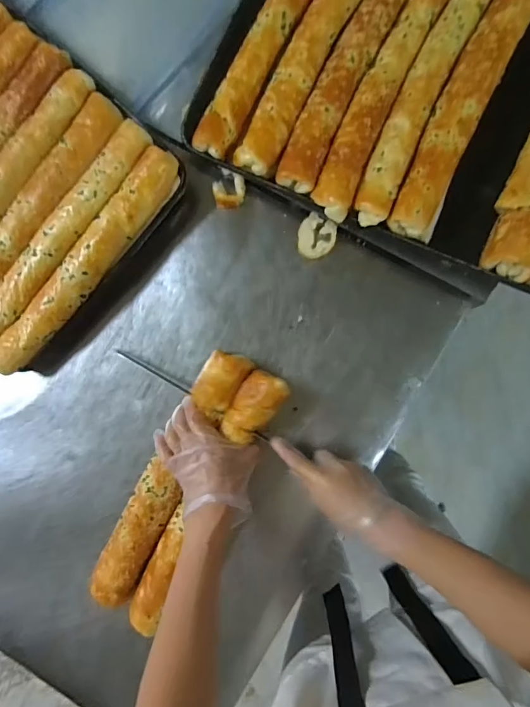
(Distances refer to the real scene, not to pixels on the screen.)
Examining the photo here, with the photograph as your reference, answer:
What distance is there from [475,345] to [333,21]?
1.013m

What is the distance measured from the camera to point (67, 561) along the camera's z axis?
609mm

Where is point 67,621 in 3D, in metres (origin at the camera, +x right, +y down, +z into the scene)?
(-0.283, 0.384, 0.580)

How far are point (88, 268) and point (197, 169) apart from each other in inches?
9.10

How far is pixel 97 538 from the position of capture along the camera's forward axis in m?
0.589

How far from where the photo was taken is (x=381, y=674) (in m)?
0.450

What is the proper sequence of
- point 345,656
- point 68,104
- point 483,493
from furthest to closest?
point 483,493 → point 68,104 → point 345,656

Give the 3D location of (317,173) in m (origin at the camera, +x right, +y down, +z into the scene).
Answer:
(0.070, -0.240, 0.542)

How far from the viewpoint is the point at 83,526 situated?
1.950 ft

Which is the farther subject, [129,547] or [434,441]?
[434,441]

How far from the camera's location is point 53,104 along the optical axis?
1.810ft

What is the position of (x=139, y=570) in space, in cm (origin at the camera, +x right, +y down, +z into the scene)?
(-17.1, 29.6, 55.4)

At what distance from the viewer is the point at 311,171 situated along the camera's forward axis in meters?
0.540

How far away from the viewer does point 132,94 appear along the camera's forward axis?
608mm

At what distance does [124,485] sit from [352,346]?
38.9cm

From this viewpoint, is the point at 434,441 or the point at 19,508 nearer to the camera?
the point at 19,508

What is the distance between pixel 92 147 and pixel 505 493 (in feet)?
4.652

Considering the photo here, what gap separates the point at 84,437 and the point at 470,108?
0.695m

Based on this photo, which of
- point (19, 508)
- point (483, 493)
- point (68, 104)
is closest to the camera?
point (68, 104)

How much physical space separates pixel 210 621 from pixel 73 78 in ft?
2.221

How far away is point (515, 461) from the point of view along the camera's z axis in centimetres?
126.7

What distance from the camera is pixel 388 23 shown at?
541 mm

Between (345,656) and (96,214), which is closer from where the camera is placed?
(345,656)
